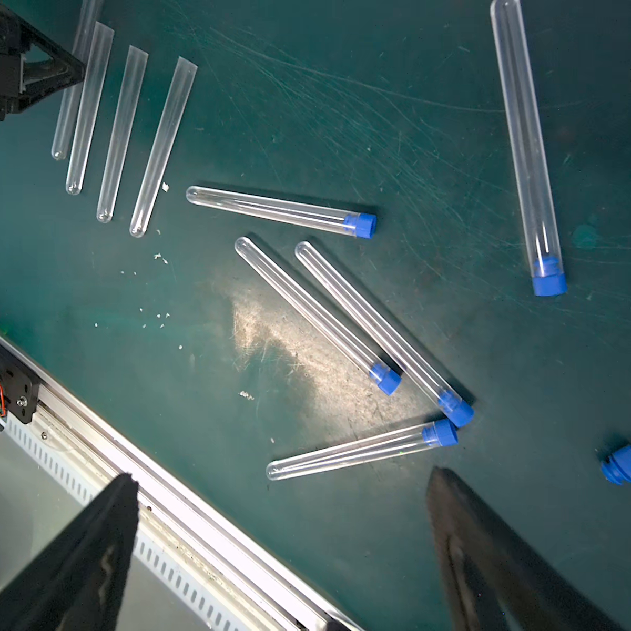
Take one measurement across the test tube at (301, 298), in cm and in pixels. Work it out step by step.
Physical span ≈ 16.2 cm
Edge pixels: (238, 239), (396, 388)
Apparent span = sqrt((396 - 238)^2 + (388 - 239)^2) = 217 px
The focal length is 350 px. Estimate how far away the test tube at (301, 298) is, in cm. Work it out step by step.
Depth = focal length * physical span / apparent span = 350 * 16.2 / 217 = 26.1 cm
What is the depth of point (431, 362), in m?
0.25
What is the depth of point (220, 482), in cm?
34.6
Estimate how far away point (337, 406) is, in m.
0.28
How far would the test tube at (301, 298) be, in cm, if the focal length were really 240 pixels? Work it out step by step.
Depth = focal length * physical span / apparent span = 240 * 16.2 / 217 = 17.9 cm
